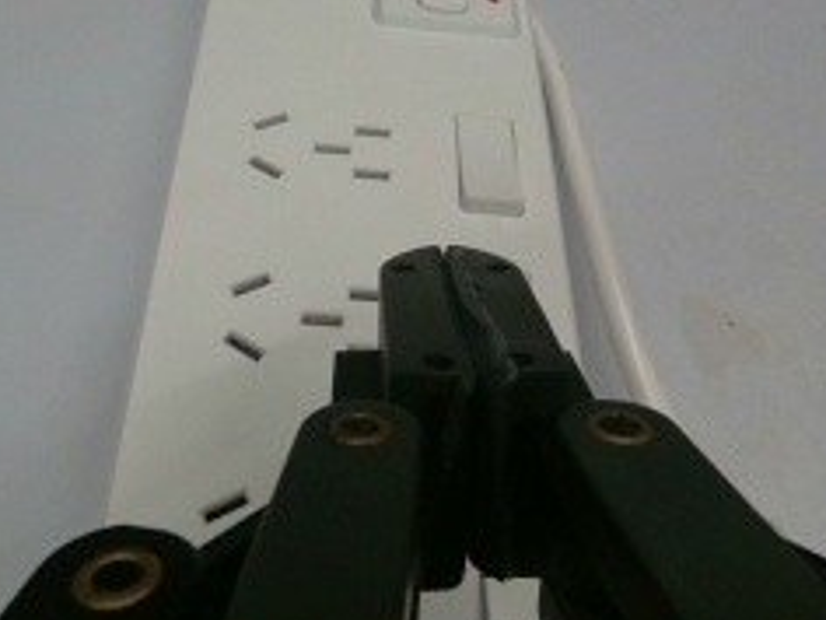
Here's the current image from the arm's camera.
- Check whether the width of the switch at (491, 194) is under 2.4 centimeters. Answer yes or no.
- yes
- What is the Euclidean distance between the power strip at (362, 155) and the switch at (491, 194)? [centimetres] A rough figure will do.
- 3 centimeters
